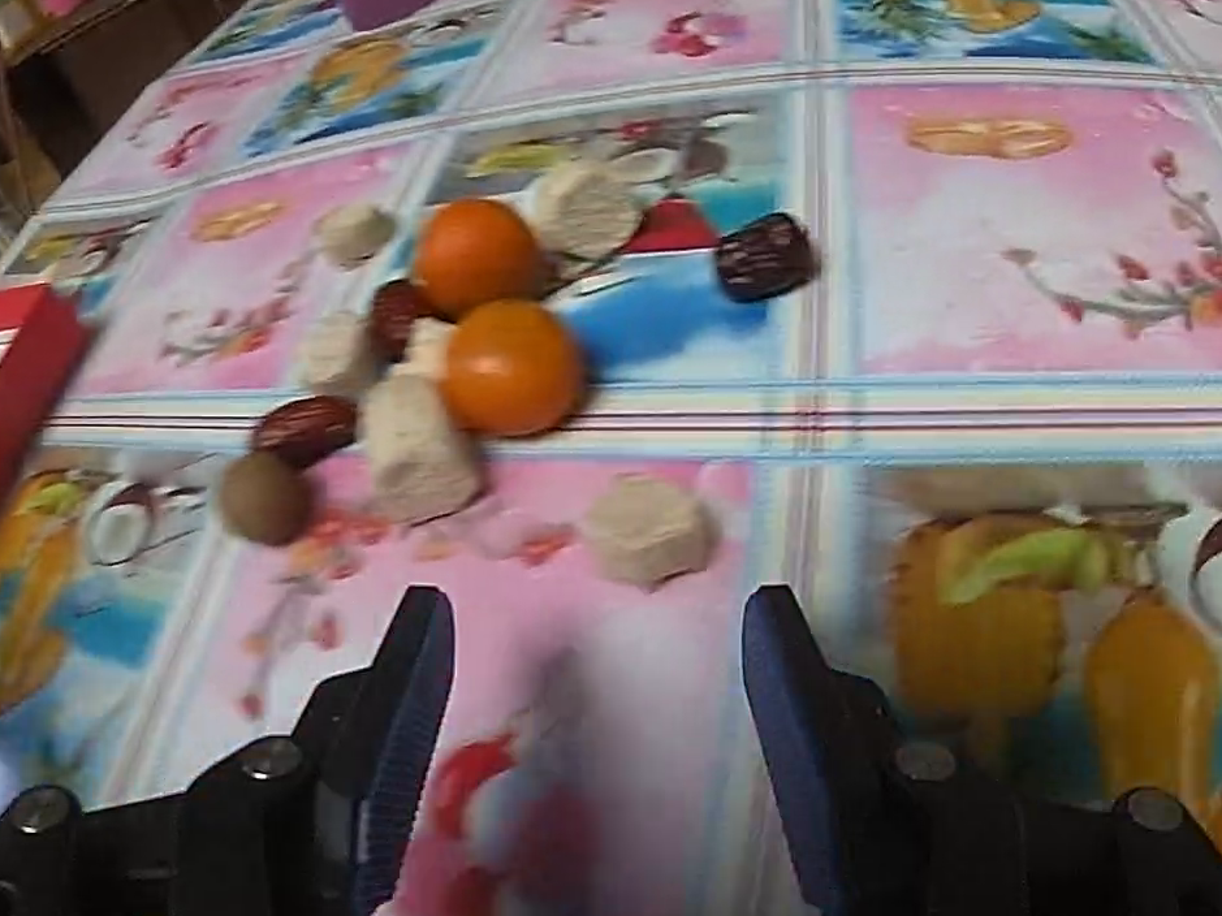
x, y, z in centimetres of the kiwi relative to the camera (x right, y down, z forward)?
(-7.8, 2.1, 17.9)
